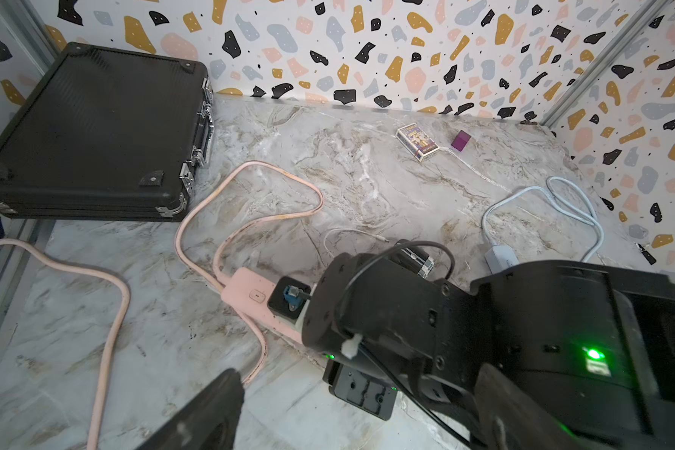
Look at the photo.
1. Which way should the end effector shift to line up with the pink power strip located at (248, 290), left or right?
Left.
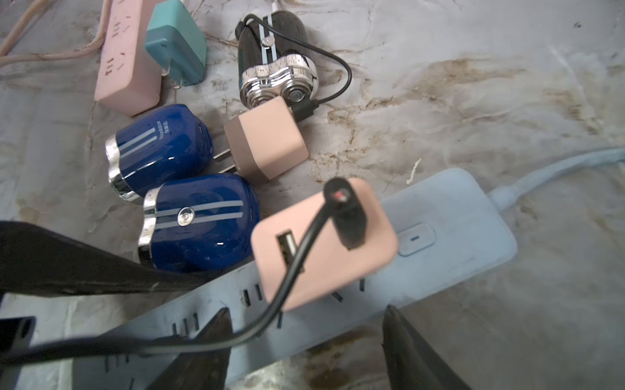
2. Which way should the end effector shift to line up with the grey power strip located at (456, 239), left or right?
Right.
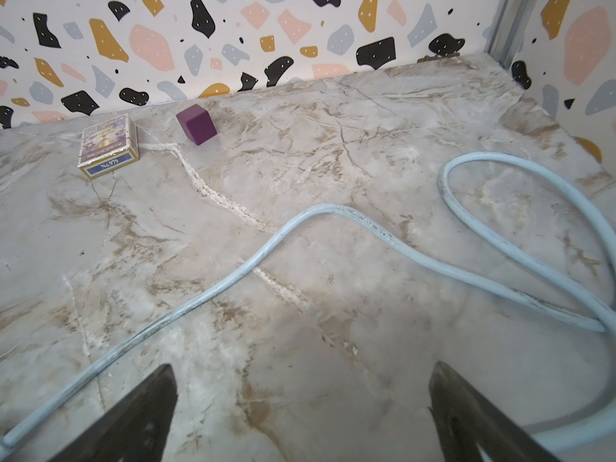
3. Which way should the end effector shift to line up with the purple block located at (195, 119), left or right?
Left.
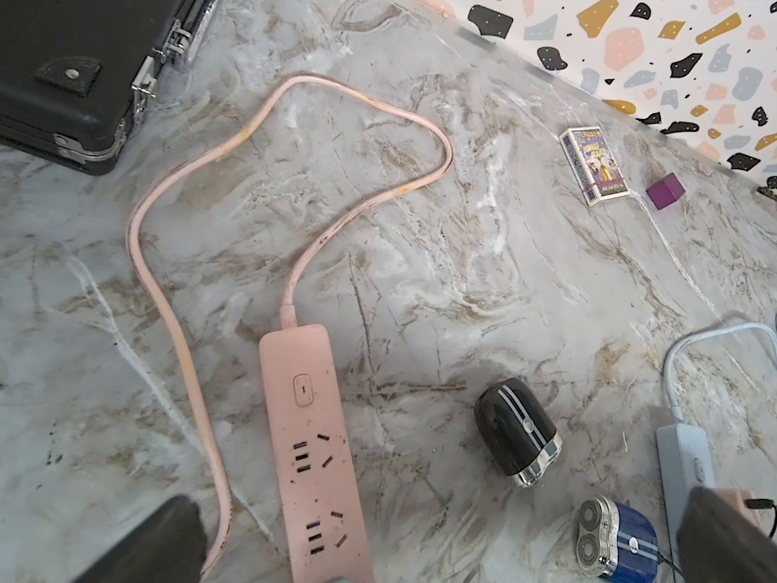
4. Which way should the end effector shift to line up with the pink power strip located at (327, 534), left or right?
Left.
